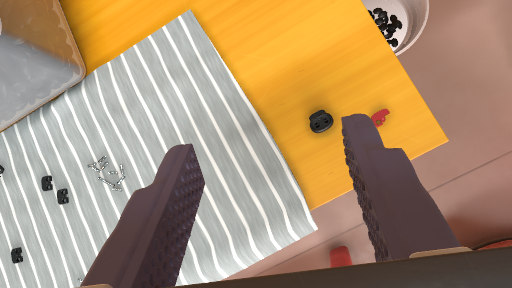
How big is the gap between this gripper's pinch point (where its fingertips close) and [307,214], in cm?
22.2

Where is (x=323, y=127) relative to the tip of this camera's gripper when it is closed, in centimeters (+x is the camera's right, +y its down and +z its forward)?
(5.8, -1.9, 20.8)

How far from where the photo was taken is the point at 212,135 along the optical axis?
39.3 cm

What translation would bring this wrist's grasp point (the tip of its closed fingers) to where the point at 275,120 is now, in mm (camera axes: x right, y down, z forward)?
(14, -26, 228)

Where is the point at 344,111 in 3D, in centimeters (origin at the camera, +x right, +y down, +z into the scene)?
(8.4, -3.1, 36.4)

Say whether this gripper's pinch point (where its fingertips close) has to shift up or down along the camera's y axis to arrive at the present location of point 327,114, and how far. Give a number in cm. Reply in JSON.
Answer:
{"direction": "up", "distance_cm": 3.1}

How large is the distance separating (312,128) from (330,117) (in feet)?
0.06

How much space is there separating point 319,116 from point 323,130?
1.4 cm

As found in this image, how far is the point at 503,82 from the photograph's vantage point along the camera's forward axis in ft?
2.63

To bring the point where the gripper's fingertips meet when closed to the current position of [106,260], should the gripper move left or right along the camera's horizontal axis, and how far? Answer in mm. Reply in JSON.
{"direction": "left", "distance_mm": 44}

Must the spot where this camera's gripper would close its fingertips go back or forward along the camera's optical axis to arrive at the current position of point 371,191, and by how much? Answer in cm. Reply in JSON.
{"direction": "back", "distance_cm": 5.2}

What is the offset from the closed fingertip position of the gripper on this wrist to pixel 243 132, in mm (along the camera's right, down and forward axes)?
(-18, -15, 232)

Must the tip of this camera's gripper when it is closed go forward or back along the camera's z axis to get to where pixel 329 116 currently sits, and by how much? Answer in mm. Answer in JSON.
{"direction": "forward", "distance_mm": 207}

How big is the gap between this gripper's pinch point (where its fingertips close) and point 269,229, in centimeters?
23.0

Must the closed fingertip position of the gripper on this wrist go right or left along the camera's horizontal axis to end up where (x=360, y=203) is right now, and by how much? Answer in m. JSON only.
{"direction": "right", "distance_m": 0.027}

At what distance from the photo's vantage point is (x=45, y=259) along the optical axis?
1.409 feet

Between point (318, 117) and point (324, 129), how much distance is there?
13 millimetres

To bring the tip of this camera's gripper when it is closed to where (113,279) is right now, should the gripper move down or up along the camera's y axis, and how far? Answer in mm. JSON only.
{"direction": "down", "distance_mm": 29}

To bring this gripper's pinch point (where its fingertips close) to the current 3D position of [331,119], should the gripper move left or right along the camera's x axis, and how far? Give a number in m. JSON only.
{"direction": "right", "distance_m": 0.065}

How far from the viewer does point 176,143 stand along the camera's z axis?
0.40m
